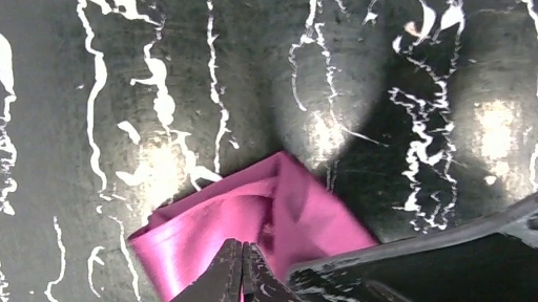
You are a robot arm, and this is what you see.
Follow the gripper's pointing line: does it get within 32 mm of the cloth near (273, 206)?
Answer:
yes
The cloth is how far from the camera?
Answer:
173 mm
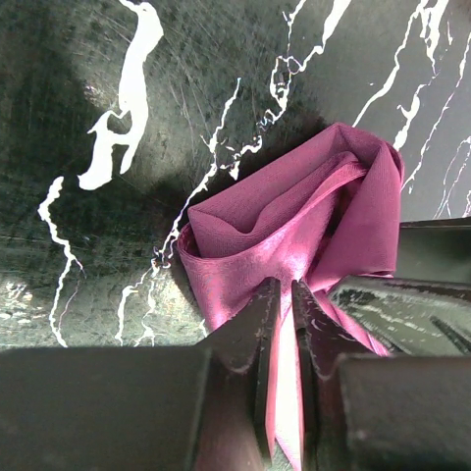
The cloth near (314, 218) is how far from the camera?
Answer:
146 mm
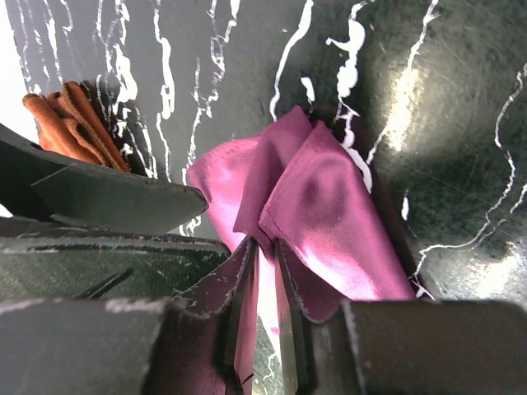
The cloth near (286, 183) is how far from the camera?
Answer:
140 mm
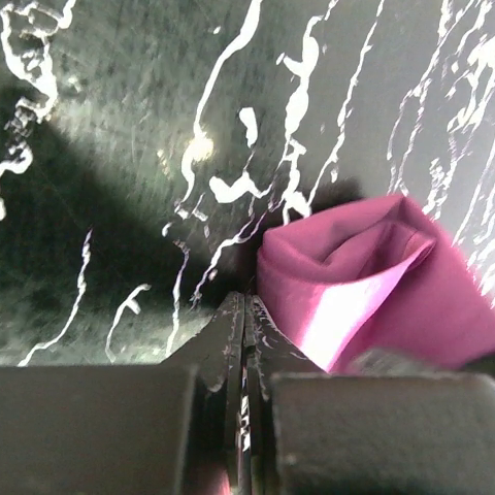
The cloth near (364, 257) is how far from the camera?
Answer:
157 mm
